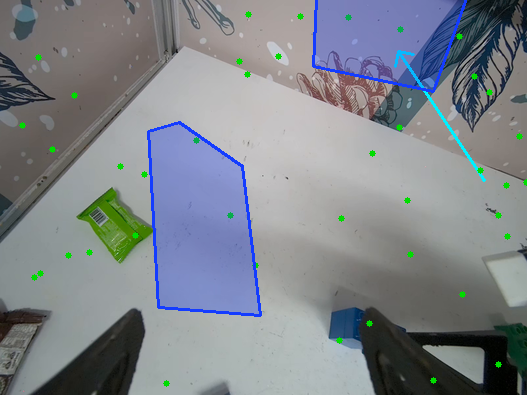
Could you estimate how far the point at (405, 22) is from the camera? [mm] 442 mm.
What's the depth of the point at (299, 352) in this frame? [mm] 283 mm.
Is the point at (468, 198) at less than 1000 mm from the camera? Yes.
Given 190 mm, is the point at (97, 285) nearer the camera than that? No.
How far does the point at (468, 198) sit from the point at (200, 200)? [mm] 571 mm.
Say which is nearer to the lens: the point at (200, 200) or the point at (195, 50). The point at (200, 200).
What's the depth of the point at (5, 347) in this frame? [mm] 202 mm.
